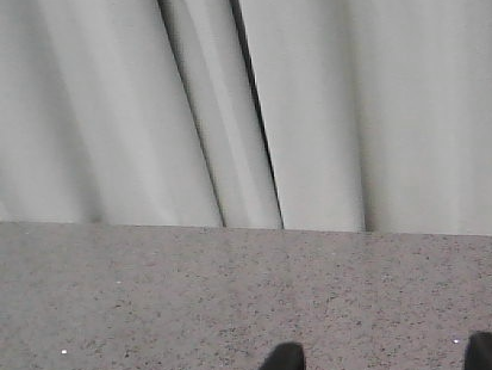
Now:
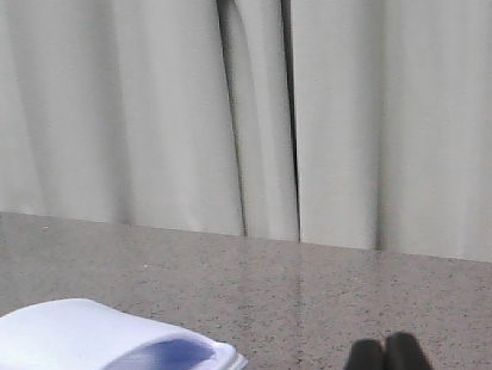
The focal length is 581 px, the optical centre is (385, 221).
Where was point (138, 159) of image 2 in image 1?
[96, 151]
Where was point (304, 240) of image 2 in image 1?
[287, 226]
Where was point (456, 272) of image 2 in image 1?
[453, 255]
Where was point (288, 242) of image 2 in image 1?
[270, 231]
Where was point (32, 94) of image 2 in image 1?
out of view
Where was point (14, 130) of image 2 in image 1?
out of view
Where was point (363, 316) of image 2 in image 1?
[356, 331]
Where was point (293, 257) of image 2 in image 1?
[276, 252]
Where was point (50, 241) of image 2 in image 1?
[16, 257]
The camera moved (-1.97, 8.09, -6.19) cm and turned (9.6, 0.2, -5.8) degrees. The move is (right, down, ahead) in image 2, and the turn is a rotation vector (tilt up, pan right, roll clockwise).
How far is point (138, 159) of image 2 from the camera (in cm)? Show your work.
Match in image 1: (96, 151)
Lens distortion: small
With the camera's turn undone = (96, 151) rotated by (-9.6, -0.2, 5.8) degrees = (100, 220)
Shift in y = 220 - 159 = 61 px
Pixels from centre = 220 - 221 = -1 px
Depth = (focal length * move down - pixels from centre * move ahead) / shift = (581 * 8.09 - (-1) * (-6.19)) / 61 = (4700.29 - 6.19) / 61 = 4694.1 / 61 = 77.0 cm
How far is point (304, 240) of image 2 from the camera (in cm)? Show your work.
Match in image 1: (287, 226)
Lens distortion: small
With the camera's turn undone = (287, 226) rotated by (-9.6, -0.2, 5.8) degrees = (279, 314)
Shift in y = 314 - 240 = 74 px
Pixels from centre = 314 - 221 = 93 px
Depth = (focal length * move down - pixels from centre * move ahead) / shift = (581 * 8.09 - 93 * (-6.19)) / 74 = (4700.29 - (-575.67)) / 74 = 5275.96 / 74 = 71.3 cm
